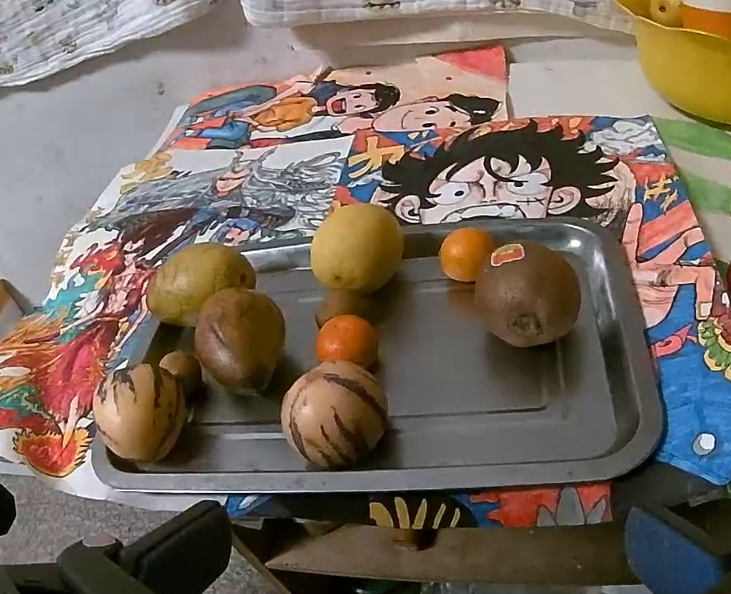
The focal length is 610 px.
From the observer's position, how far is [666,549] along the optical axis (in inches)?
3.77

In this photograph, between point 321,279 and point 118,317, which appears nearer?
point 321,279

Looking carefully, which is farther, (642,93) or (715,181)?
(642,93)

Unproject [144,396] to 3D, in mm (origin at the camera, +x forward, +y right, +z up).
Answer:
(300, -116, -49)

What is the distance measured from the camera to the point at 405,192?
0.469 m

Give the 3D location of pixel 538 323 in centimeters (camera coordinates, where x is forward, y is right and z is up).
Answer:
(29.2, 8.5, -1.2)

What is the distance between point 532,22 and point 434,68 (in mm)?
118

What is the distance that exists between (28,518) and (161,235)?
3.207ft

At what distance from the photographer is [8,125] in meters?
0.801

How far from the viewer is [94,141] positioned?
0.802m

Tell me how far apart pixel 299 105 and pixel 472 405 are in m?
0.444

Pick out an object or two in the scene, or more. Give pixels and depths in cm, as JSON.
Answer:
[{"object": "kiwi", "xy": [528, 292], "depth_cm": 29.3}, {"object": "steel tray", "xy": [552, 443], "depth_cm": 27.2}, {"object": "yellow bowl", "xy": [724, 64], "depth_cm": 39.0}, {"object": "yellow citrus", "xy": [356, 247], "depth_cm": 36.0}, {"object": "green mango", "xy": [199, 281], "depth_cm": 36.5}]

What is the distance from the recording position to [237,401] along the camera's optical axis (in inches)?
13.27

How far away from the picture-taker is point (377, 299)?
1.239 ft

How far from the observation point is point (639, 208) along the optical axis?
381mm

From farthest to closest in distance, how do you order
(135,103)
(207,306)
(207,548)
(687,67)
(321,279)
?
1. (135,103)
2. (687,67)
3. (321,279)
4. (207,306)
5. (207,548)

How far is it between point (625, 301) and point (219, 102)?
1.767 feet

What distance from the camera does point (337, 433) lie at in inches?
10.48
